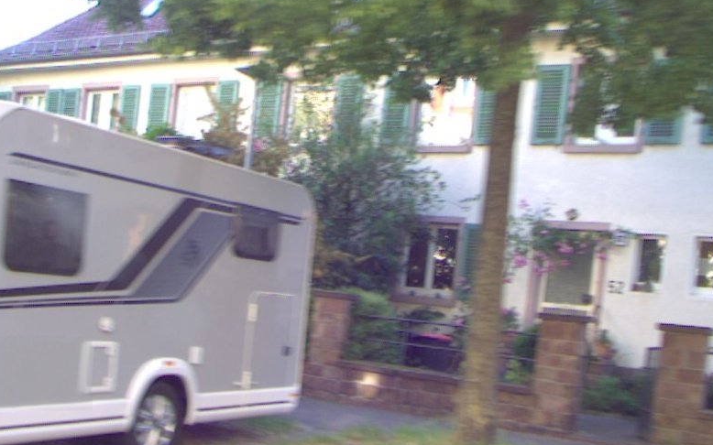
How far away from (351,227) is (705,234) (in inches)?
233

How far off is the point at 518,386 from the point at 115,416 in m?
6.68

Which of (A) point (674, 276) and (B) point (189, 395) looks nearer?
(B) point (189, 395)

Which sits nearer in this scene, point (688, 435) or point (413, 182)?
point (688, 435)

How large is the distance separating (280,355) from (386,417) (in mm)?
3391

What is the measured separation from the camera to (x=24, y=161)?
241 inches

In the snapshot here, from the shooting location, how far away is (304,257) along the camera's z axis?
9341 mm

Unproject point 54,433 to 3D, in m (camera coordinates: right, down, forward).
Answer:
(-2.23, 1.49, 6.42)

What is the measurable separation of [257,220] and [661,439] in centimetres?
576

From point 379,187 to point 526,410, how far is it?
624cm

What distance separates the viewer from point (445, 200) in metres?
17.0

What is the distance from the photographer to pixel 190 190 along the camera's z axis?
25.4 ft

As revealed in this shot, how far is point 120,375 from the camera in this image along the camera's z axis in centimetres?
703

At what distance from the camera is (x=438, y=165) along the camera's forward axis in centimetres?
1722

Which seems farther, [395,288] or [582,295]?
[395,288]

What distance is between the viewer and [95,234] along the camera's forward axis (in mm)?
6728

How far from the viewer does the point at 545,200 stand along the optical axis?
16183mm

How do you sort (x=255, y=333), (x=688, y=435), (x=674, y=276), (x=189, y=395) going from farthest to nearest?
(x=674, y=276), (x=688, y=435), (x=255, y=333), (x=189, y=395)

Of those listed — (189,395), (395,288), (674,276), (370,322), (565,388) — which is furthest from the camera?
(395,288)

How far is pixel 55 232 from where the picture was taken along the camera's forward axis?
6.66 metres

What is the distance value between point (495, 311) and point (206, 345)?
106 inches

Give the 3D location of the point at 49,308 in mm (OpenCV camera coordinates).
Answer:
(-2209, 589, 6360)

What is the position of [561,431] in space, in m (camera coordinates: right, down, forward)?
(2.59, 2.56, 11.48)
